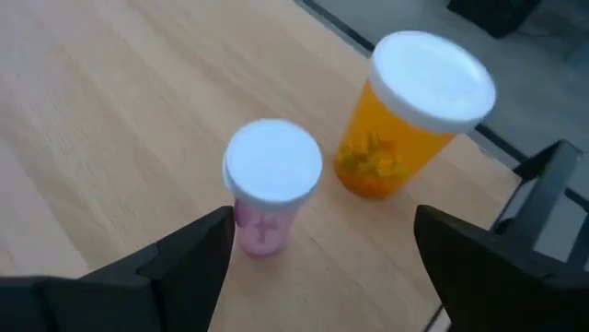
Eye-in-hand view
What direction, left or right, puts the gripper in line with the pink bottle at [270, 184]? left
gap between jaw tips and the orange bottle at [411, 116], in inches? 1.8 inches
